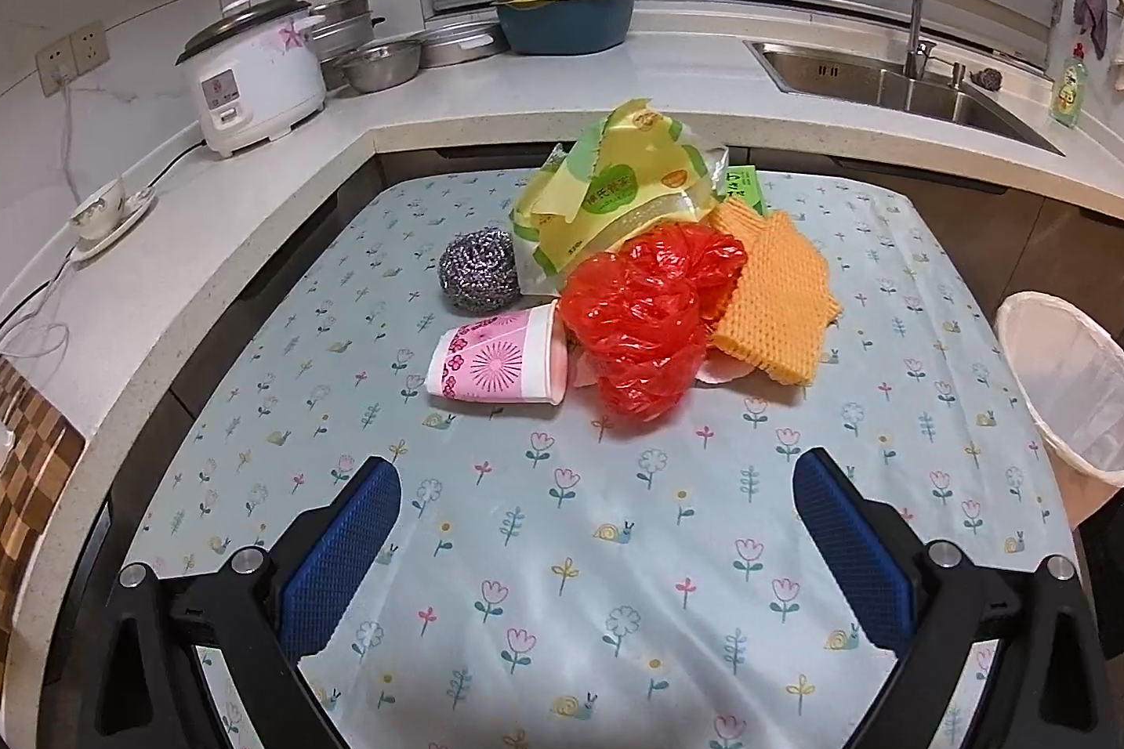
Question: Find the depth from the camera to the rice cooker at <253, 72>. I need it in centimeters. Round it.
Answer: That's 53 centimeters.

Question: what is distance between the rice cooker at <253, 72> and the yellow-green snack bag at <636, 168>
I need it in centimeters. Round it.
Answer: Close to 63 centimeters.

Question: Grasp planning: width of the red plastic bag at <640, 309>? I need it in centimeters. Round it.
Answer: 9 centimeters, roughly.

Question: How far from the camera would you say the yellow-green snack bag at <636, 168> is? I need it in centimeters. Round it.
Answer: Around 33 centimeters.

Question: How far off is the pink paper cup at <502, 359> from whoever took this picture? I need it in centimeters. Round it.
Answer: It's 29 centimeters away.

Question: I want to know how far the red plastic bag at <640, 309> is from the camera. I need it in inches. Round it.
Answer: Estimated at 10 inches.

